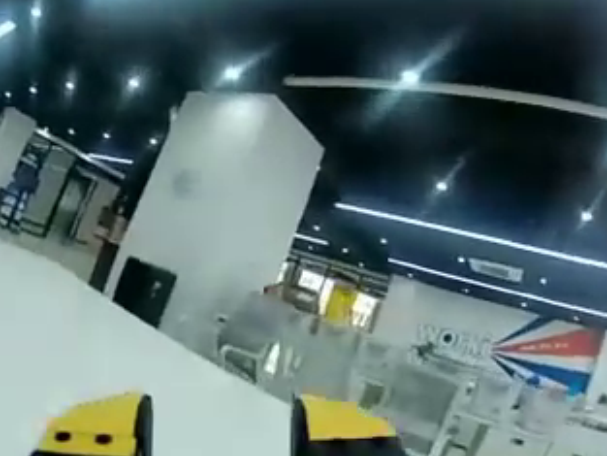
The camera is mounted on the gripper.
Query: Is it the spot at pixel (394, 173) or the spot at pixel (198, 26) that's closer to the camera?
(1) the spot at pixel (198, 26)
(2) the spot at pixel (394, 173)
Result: 1
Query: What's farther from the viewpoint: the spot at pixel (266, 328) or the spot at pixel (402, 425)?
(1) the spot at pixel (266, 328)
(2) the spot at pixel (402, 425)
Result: 1
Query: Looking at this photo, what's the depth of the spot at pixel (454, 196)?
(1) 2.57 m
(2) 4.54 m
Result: 2
